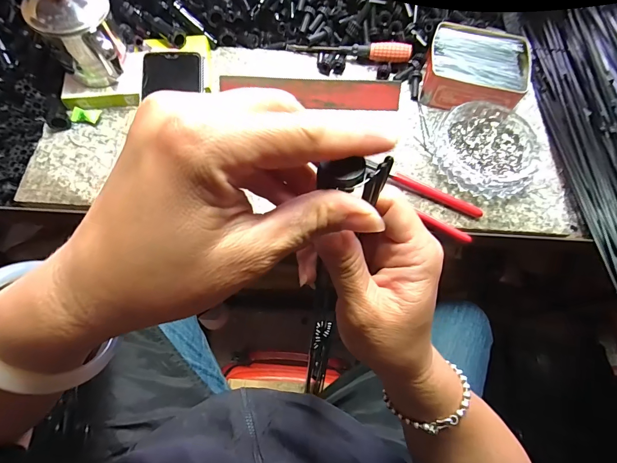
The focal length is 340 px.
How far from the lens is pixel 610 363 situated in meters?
1.068

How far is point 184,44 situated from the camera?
0.447 metres

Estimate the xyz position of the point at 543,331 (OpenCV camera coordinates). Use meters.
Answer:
(0.702, 0.298, 1.006)

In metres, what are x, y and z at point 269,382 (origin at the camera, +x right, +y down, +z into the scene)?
(-0.068, 0.264, 0.588)

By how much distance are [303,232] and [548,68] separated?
22.24 inches

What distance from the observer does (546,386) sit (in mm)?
1028

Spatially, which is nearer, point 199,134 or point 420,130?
point 199,134

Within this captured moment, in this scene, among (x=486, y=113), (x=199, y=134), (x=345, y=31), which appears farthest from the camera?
(x=345, y=31)

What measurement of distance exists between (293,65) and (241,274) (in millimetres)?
443

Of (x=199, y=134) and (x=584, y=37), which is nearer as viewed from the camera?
(x=199, y=134)

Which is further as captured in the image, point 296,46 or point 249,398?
point 296,46

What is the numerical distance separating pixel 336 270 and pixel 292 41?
430 millimetres

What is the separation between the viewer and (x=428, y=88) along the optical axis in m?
0.437

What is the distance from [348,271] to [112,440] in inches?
16.63

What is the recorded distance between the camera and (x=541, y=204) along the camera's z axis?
1.325 ft

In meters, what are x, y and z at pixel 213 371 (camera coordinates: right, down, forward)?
(-0.142, 0.209, 0.504)

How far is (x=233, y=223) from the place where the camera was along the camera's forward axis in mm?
117

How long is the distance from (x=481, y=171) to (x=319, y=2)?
1.077 feet

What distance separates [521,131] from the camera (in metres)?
0.421

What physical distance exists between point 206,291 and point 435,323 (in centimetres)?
45.8

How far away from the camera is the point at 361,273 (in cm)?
16.7

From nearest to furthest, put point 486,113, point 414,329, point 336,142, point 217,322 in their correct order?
point 336,142, point 414,329, point 486,113, point 217,322

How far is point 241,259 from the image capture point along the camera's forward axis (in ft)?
0.385
